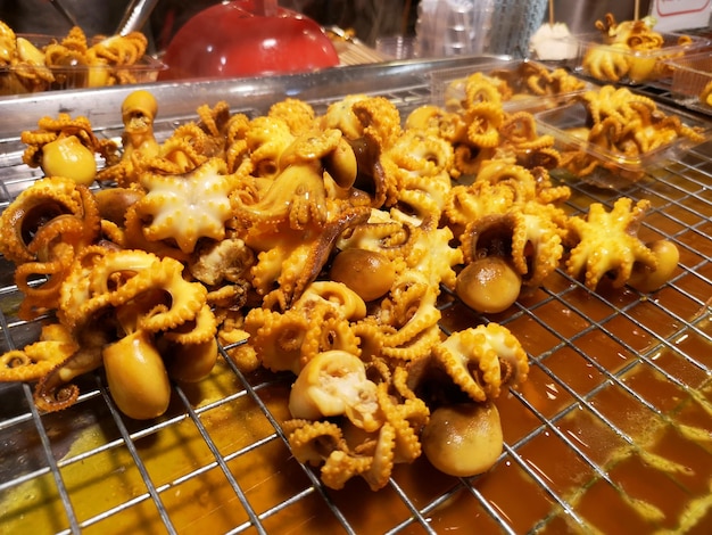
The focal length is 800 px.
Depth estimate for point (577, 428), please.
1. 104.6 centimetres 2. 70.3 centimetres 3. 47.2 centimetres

3

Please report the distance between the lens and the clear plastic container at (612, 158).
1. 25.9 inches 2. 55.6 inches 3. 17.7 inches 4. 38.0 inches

1

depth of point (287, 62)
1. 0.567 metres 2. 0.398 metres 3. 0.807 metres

3

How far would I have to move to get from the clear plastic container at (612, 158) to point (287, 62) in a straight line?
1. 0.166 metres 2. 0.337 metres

2

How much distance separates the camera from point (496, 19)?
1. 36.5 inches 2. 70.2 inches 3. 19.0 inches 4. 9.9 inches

1

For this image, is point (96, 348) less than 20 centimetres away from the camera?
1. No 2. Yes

1

